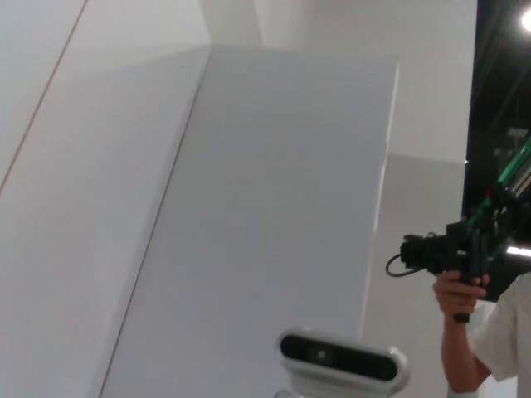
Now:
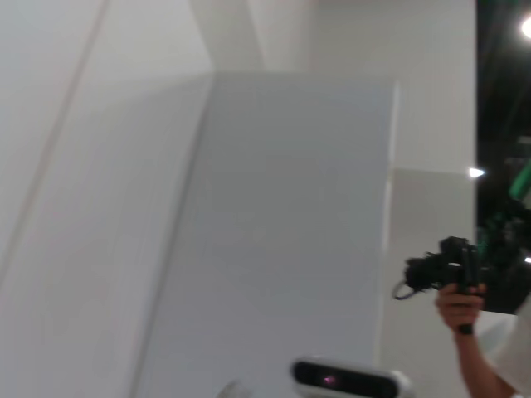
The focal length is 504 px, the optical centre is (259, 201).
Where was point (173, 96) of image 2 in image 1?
[169, 67]
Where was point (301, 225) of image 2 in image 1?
[295, 206]
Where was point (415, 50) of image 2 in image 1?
[414, 35]
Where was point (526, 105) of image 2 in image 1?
[519, 98]
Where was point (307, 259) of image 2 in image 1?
[299, 242]
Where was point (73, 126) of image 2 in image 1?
[63, 92]
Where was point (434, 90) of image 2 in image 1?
[431, 77]
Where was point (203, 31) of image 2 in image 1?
[202, 2]
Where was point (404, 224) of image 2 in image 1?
[394, 211]
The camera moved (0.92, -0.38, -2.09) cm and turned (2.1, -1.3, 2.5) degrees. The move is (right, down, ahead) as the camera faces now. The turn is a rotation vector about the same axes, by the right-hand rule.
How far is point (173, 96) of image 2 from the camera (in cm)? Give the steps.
In image 1: (169, 67)
Lens distortion: small
Without the rotation = (169, 67) rotated by (-2.1, 1.3, -2.5) degrees = (176, 91)
Parallax in y = 91 - 96 = -5 px, too small to triangulate
Estimated depth ≈ 91.1 cm
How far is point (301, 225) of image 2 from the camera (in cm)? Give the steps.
In image 1: (295, 206)
Lens distortion: small
Without the rotation = (295, 206) rotated by (-2.1, 1.3, -2.5) degrees = (307, 223)
Parallax in x = 307 - 301 = 6 px, too small to triangulate
Estimated depth ≈ 91.1 cm
